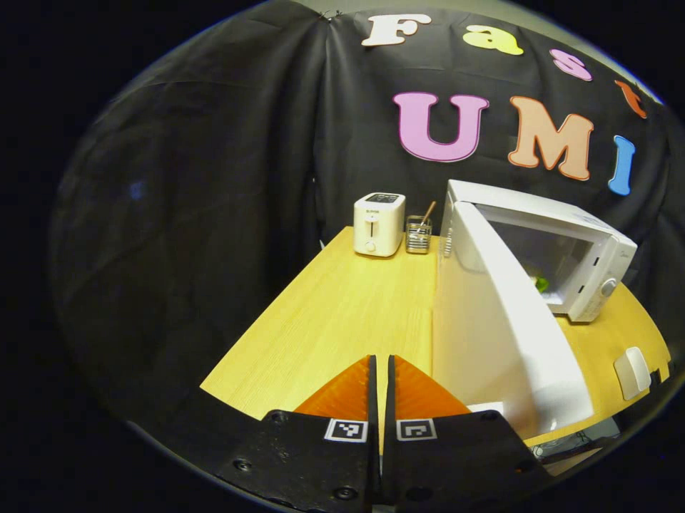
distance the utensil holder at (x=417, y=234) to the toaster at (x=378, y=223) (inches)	5
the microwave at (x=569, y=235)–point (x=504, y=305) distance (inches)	13
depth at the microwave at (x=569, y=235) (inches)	9
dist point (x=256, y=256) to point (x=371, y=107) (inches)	27
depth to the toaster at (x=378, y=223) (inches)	23
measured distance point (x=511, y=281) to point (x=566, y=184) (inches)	30
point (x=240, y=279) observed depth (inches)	20
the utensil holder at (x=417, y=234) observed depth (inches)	25
